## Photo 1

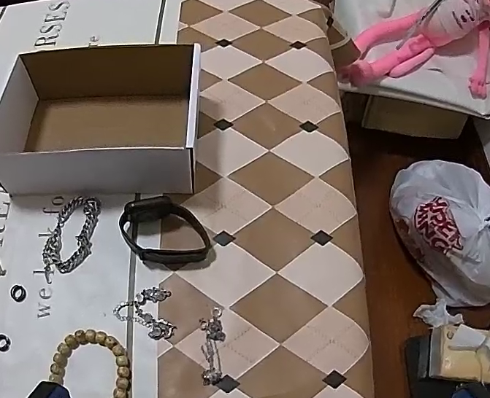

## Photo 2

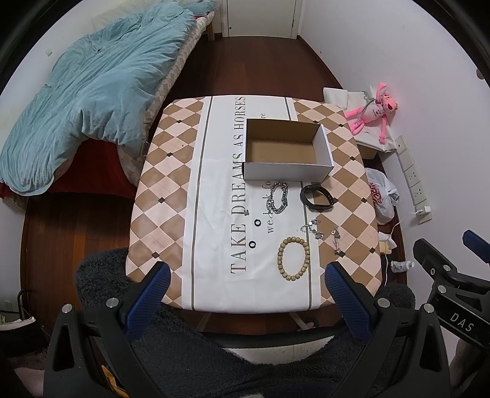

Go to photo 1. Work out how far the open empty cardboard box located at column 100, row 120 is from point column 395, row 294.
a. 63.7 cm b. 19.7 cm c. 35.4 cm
a. 63.7 cm
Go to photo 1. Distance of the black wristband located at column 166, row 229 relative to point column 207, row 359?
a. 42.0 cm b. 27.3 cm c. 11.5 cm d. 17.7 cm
c. 11.5 cm
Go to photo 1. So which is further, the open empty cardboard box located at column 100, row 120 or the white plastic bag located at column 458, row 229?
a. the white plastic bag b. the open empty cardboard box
a. the white plastic bag
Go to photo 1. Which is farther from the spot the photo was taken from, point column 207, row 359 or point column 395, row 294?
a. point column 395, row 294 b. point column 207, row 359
a. point column 395, row 294
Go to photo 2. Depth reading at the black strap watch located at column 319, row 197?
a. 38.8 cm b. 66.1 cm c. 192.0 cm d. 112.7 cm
a. 38.8 cm
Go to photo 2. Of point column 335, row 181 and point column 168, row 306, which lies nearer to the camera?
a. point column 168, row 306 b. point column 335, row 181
a. point column 168, row 306
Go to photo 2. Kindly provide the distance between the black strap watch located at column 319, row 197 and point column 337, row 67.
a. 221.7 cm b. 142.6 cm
b. 142.6 cm
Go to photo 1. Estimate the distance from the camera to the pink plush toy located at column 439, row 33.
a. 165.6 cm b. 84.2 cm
b. 84.2 cm
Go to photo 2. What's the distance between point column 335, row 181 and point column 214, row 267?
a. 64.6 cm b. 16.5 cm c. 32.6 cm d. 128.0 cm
c. 32.6 cm
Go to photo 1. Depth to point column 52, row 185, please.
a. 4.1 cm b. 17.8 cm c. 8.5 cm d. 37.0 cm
d. 37.0 cm
